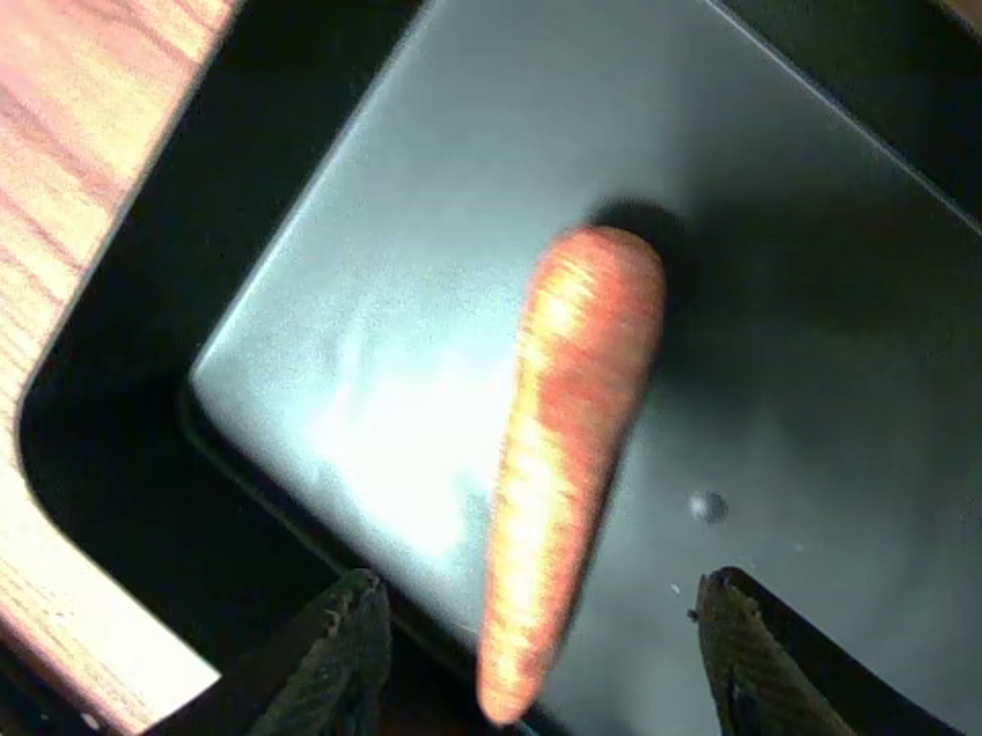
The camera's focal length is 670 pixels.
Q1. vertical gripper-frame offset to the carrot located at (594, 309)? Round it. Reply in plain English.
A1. The carrot located at (594, 309) is 3cm up.

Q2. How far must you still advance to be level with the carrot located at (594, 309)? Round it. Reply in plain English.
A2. About 5cm, forward only.

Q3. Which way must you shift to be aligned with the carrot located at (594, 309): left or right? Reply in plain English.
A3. I'm going with right.

